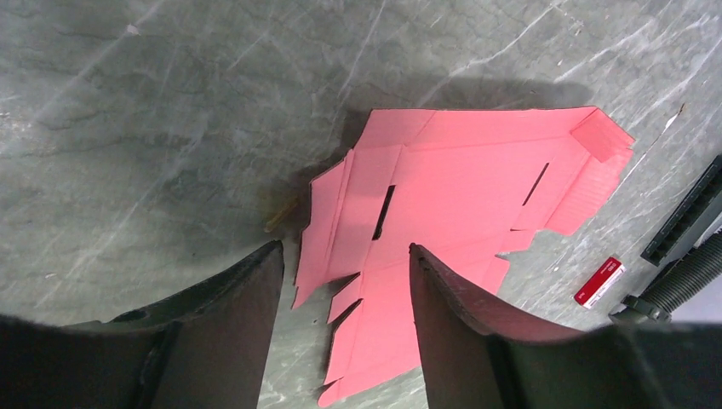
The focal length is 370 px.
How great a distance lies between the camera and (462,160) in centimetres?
18.5

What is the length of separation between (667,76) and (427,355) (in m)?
0.295

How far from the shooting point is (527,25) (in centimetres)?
16.9

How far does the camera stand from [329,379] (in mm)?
244

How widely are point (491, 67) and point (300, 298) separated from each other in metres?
0.142

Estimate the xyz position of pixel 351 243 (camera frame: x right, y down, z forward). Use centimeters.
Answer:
(-0.4, 1.8, 18.0)

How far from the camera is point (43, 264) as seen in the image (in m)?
0.118

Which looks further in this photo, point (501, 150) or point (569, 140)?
point (569, 140)

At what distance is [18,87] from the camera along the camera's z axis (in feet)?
0.301

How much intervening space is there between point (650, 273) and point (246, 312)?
0.753 metres

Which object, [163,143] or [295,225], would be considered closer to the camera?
[163,143]

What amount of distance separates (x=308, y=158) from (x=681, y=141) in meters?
0.397

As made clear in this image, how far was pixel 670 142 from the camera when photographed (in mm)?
341

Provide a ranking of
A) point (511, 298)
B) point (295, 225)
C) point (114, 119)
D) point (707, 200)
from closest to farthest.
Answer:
point (114, 119)
point (295, 225)
point (511, 298)
point (707, 200)

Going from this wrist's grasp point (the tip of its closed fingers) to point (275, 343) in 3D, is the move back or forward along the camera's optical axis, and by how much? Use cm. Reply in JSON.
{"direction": "forward", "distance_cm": 5.3}

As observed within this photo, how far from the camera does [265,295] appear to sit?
0.121m

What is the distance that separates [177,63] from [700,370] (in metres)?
0.125

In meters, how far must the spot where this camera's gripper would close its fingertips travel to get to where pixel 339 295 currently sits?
0.056

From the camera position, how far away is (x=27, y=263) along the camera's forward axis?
115 mm

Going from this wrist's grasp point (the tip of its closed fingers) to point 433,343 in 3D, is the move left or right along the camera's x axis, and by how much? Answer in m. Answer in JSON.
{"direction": "right", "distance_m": 0.026}

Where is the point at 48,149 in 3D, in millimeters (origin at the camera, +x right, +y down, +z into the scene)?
(-87, -16, 102)

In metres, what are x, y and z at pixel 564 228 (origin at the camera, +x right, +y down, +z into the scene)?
(0.149, 0.016, 0.267)

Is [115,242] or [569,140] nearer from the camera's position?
[115,242]

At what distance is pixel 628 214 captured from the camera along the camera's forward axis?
0.391 m

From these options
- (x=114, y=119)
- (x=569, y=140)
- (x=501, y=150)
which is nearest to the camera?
(x=114, y=119)

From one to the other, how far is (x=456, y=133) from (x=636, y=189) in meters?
0.305

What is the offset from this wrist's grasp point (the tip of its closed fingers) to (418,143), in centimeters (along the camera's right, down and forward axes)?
(3.1, -4.5, 1.0)
